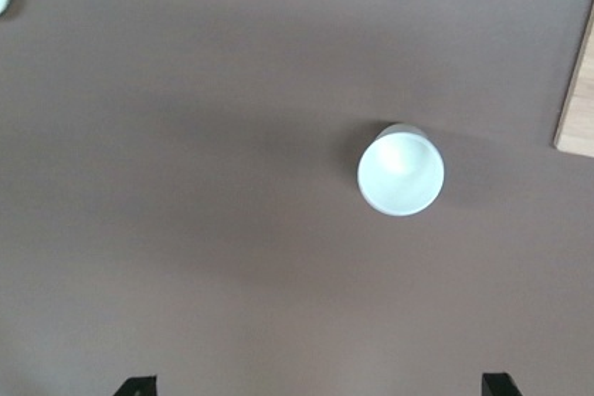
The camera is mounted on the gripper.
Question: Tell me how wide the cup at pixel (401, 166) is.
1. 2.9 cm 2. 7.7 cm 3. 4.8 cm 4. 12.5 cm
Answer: 2

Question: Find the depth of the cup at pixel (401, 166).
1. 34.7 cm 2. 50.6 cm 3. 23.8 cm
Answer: 2

